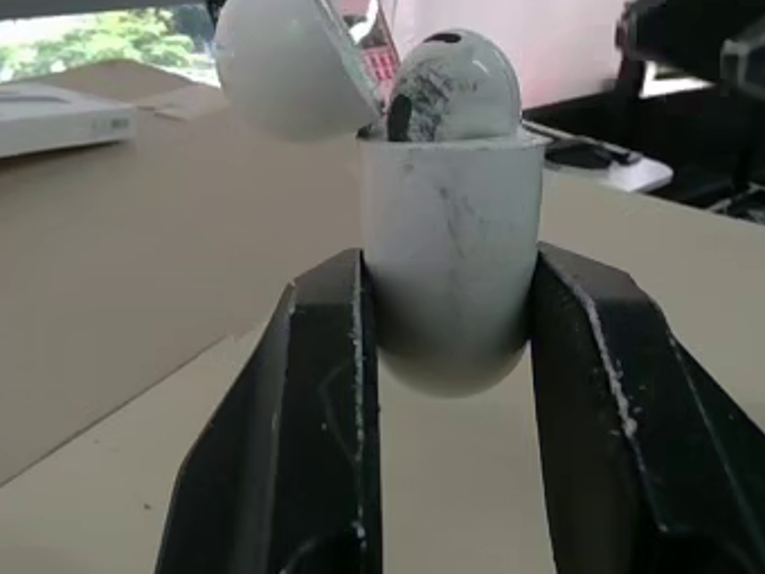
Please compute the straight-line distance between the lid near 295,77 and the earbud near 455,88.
0.7 in
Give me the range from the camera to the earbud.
3.6 in
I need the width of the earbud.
0.5 in
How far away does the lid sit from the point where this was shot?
3.7 in
